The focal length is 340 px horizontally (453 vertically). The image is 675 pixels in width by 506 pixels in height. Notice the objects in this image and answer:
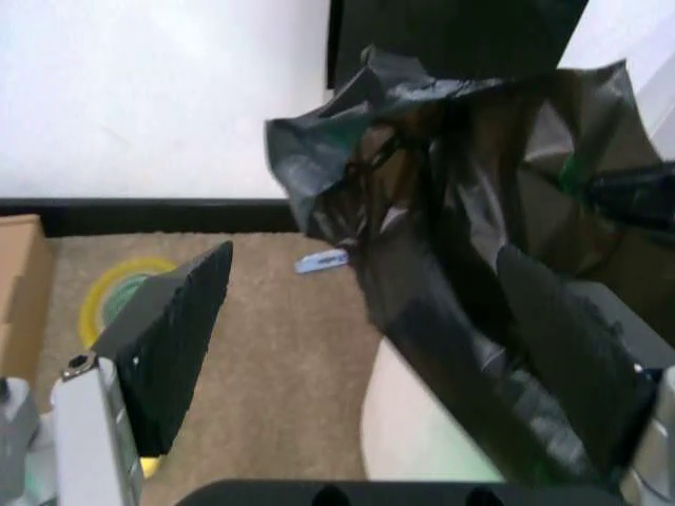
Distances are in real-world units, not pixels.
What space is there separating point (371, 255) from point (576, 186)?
0.405 ft

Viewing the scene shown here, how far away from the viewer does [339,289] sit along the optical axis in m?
0.540

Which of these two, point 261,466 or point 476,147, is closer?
point 476,147

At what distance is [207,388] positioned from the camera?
417 millimetres

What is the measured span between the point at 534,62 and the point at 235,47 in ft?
1.205

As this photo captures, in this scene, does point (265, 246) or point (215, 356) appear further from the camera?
point (265, 246)

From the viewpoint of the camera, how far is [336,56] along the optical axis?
39.6 centimetres

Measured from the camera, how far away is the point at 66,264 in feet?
1.536

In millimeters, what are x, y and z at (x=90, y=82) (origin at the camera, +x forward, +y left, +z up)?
(385, 281, 147)

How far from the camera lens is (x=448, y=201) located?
0.678 ft

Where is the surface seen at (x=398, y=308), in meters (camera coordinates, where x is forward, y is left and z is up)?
(0.227, -0.041, -0.027)

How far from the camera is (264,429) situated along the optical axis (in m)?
0.407

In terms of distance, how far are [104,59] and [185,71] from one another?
82 mm

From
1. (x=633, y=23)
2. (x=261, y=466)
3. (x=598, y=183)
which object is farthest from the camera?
(x=633, y=23)

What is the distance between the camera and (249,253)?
0.539 m

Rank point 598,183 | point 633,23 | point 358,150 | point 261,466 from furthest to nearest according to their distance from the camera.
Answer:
point 633,23 > point 261,466 > point 358,150 > point 598,183

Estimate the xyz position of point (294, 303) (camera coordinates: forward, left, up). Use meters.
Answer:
(0.511, 0.062, -0.054)

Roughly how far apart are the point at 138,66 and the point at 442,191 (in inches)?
14.35

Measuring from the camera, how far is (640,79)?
54.6cm

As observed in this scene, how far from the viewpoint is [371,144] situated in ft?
0.695

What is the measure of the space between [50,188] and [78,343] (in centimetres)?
16.5

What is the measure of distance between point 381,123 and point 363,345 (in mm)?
334
